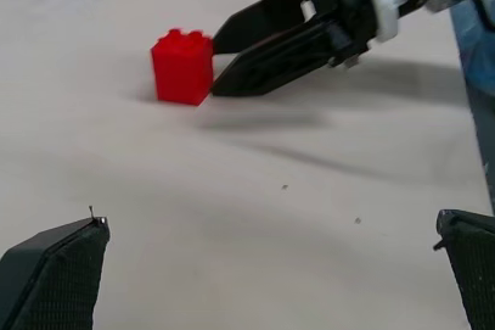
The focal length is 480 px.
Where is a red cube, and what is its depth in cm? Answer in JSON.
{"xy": [181, 57], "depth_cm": 29.5}
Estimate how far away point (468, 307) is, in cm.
9.1
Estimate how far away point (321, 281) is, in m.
0.200
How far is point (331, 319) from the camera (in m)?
0.186
